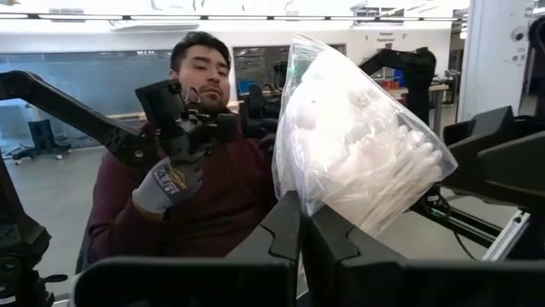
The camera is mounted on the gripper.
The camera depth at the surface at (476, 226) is 62.5 cm.
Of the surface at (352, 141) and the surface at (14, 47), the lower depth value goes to the surface at (352, 141).
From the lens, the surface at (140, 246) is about 58.9 cm away.
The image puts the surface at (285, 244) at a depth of 6.4 cm.
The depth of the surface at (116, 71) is 447.0 cm.
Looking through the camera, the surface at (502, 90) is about 335.0 cm away.
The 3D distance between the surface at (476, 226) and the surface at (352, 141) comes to 70.7 cm.
